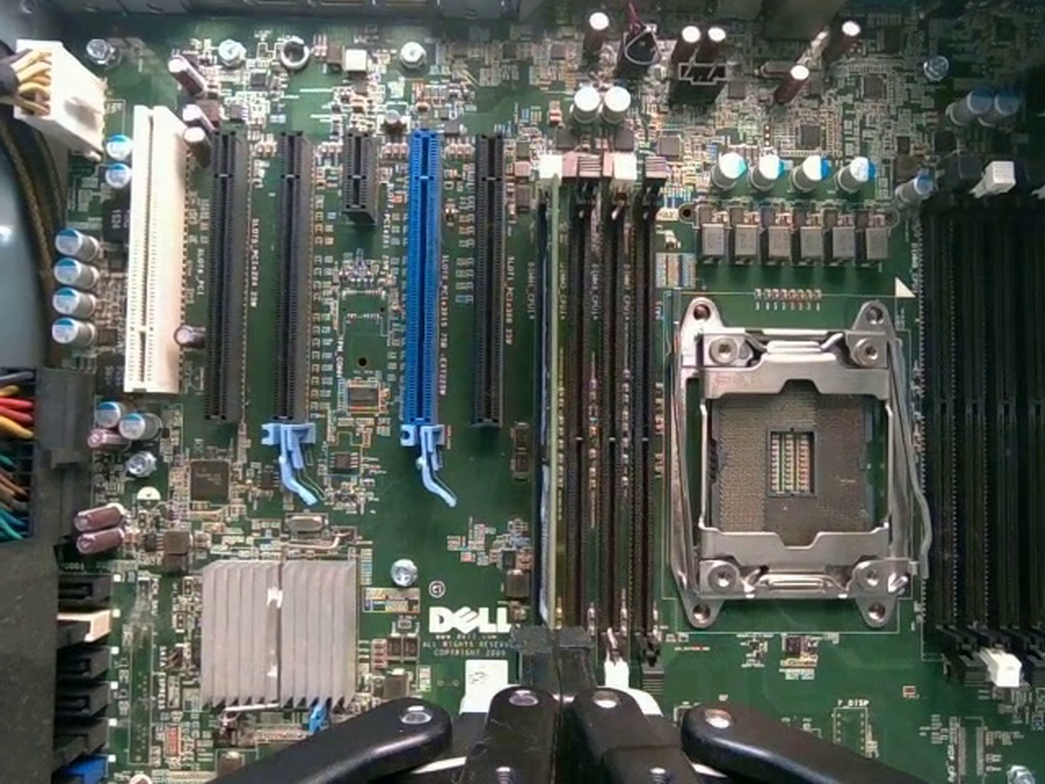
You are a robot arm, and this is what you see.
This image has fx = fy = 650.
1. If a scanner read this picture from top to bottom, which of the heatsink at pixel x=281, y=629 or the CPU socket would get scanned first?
the CPU socket
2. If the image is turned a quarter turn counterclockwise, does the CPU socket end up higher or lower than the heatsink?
higher
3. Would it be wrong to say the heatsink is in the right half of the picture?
yes
